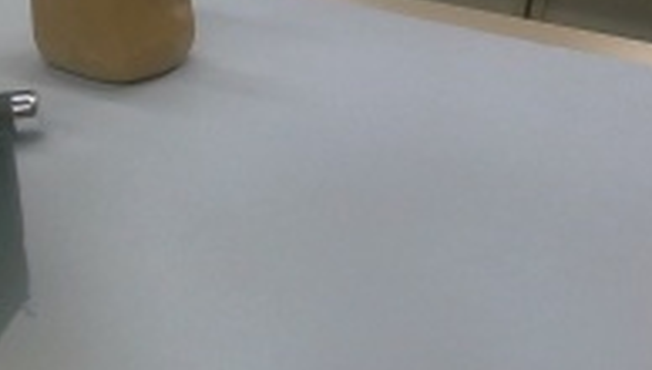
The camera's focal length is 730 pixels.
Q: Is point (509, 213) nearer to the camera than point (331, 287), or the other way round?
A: point (331, 287)
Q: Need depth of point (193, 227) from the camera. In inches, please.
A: 10.6
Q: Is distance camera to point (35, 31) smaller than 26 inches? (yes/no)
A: yes
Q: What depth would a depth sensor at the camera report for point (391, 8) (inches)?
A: 21.5
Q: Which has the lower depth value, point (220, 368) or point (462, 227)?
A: point (220, 368)
